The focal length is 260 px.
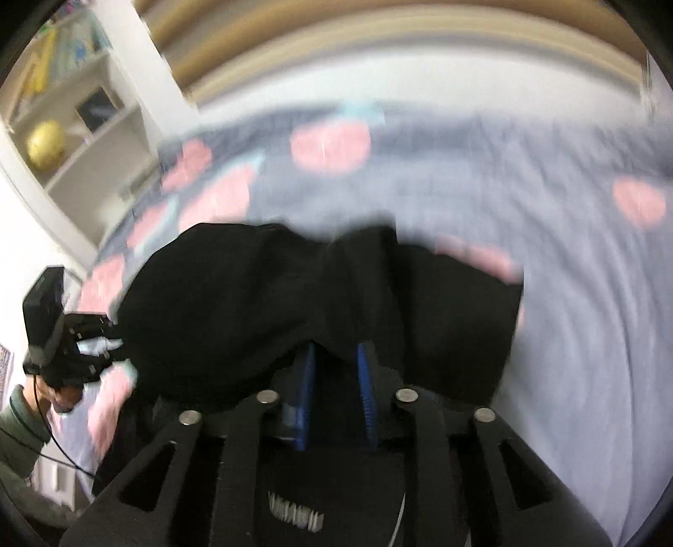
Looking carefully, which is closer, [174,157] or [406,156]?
[406,156]

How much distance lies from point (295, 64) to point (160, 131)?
0.780 m

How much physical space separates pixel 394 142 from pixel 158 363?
542 millimetres

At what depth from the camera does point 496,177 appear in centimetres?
35.8

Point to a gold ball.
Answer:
[47,142]

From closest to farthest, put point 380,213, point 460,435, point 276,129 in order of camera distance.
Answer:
point 460,435, point 380,213, point 276,129

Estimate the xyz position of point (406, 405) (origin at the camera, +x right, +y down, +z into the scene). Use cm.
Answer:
(2.2, 3.9, 7.3)

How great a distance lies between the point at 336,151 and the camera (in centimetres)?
51.7

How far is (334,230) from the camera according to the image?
1.323ft

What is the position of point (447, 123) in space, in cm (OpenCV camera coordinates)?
(23.2, -32.8, 43.1)

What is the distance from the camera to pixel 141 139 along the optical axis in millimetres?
885

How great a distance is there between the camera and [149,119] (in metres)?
0.784

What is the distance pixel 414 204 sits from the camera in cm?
38.7

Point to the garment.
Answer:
(235, 302)

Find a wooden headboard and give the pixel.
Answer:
(399, 29)

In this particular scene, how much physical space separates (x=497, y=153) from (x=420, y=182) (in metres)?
0.181

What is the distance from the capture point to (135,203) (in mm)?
818

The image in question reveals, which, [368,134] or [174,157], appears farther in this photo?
[174,157]

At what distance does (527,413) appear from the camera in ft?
0.626

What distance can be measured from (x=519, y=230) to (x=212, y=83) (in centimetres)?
93.1
